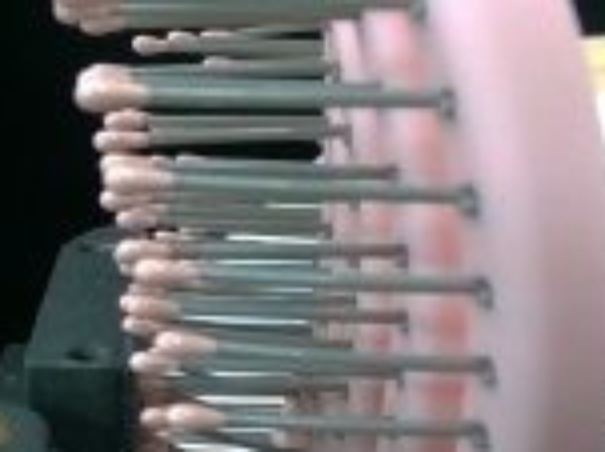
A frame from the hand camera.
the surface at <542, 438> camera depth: 6.6cm
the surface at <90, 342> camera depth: 8.3cm
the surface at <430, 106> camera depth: 6.7cm
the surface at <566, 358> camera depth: 6.5cm
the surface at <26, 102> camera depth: 110.9cm
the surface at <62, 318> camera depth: 8.7cm
